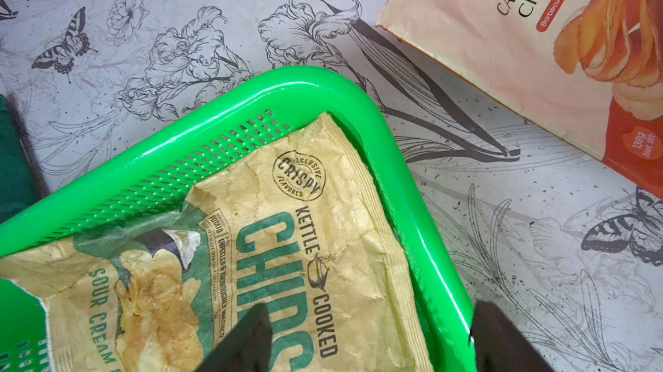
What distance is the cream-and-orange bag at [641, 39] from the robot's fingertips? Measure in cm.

Approximately 28.4 centimeters.

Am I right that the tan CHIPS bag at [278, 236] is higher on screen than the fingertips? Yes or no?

Yes.

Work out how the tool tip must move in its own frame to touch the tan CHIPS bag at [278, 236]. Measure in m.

0.082 meters left, 0.092 meters down, 0.139 meters forward.

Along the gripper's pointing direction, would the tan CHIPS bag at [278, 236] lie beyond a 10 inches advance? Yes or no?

No.

